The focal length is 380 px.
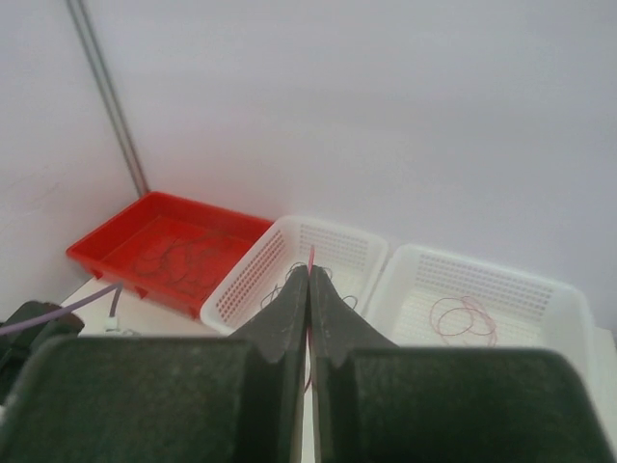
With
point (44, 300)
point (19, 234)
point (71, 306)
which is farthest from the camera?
point (44, 300)

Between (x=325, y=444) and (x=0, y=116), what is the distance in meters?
0.91

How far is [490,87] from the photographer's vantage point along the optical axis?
569 mm

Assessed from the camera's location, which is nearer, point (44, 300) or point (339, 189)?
point (339, 189)

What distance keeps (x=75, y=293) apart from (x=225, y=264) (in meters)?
0.35

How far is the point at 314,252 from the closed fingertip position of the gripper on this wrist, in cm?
75.2

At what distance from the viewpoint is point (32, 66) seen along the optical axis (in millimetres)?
738

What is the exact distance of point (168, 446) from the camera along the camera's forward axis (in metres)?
0.03

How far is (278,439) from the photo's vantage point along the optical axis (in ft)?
0.17

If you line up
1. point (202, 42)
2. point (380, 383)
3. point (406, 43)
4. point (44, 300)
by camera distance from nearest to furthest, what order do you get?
point (380, 383) → point (406, 43) → point (202, 42) → point (44, 300)

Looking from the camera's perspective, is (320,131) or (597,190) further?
(320,131)

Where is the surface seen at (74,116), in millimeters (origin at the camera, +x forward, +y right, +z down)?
(843, -530, -267)

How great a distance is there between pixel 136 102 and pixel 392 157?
2.062 ft

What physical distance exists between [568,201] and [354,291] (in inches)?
17.09

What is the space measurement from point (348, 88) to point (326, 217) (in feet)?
0.99

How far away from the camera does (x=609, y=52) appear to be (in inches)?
19.22

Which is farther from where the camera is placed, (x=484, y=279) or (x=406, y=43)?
(x=484, y=279)

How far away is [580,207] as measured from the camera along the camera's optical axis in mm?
618

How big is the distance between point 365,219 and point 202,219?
46.6 centimetres

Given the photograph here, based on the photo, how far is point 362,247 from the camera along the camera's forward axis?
2.765 feet

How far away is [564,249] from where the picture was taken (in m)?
0.67

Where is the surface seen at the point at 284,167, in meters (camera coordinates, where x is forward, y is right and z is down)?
(0.828, -0.050, -0.147)

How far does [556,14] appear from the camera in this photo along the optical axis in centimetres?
48.7

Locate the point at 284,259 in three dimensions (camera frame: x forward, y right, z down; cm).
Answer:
(89.6, -5.4, 6.2)

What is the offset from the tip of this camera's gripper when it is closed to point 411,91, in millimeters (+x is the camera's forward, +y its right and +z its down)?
(471, 175, -256)

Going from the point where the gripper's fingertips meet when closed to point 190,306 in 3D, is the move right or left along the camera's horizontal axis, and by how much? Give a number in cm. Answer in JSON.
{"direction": "left", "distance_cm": 22.8}

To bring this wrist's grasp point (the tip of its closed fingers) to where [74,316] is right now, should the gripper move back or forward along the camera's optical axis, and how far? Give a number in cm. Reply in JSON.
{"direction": "forward", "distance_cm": 31.1}
